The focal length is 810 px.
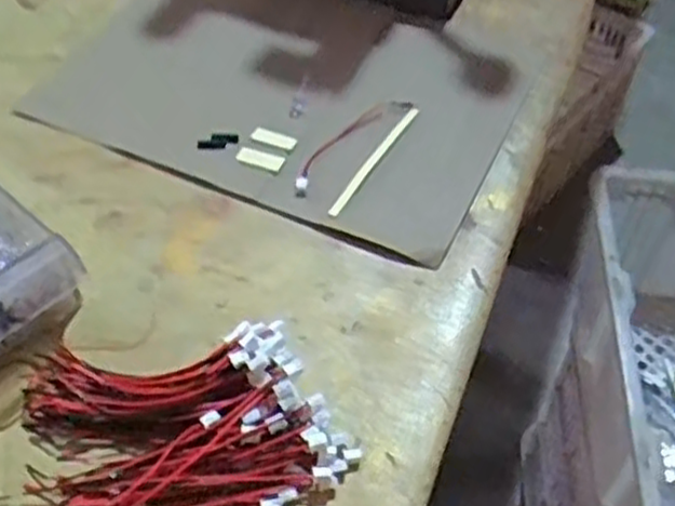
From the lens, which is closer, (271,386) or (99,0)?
(271,386)

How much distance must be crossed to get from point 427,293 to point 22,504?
0.21 metres

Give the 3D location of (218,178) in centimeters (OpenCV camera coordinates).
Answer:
(-6.9, -4.3, 46.6)

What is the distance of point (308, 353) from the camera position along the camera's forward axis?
0.39 meters

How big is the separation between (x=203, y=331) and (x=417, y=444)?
11.8 centimetres

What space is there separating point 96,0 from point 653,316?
720mm

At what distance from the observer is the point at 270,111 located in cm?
49.8

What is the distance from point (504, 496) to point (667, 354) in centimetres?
37.1

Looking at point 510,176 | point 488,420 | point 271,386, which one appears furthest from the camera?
point 488,420

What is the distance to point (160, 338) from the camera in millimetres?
396

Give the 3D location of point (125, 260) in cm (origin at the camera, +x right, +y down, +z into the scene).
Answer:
(-11.1, 0.4, 42.4)

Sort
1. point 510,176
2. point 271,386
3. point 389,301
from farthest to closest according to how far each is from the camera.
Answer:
point 510,176, point 389,301, point 271,386

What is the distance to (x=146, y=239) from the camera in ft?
1.42

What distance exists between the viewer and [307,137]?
481 mm

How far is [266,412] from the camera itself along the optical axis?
355 mm

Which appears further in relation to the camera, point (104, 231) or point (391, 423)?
point (104, 231)

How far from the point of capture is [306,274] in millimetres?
424

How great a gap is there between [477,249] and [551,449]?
0.67 meters

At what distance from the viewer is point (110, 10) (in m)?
0.57

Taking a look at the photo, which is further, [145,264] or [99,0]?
[99,0]

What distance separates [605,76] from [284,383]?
1.67m

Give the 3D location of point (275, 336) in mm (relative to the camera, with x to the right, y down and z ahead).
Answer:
(-29, 39, 378)

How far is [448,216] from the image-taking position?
452 mm
